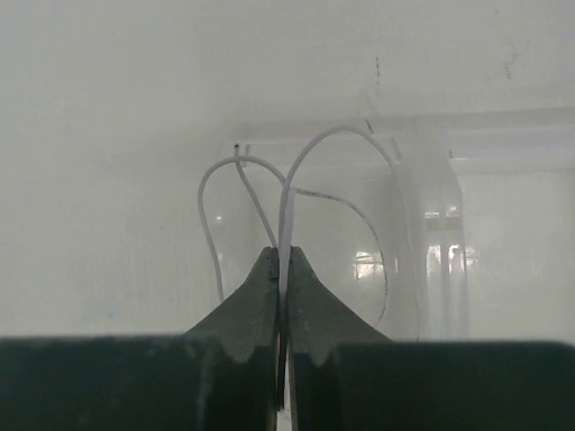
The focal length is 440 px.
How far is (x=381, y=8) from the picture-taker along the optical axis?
0.999 feet

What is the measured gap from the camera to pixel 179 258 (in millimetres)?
311

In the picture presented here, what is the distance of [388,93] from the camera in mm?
303

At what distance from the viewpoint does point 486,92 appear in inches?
11.72

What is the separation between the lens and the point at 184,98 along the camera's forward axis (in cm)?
31.3

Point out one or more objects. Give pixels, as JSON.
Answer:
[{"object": "pale wire", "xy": [283, 216]}]

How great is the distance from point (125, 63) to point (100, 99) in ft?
0.105

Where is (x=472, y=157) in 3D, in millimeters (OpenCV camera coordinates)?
(122, -38, 287)

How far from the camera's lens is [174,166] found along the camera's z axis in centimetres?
31.3

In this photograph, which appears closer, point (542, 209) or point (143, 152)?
point (542, 209)

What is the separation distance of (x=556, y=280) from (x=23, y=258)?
14.67 inches

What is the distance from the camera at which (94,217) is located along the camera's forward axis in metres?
0.316

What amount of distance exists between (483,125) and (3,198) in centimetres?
34.7

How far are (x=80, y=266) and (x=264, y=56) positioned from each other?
20.1 centimetres

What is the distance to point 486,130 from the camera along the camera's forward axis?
0.291 m

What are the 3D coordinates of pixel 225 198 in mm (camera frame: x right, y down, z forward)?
(-44, -12, 309)

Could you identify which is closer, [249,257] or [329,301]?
[329,301]

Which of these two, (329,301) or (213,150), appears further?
(213,150)
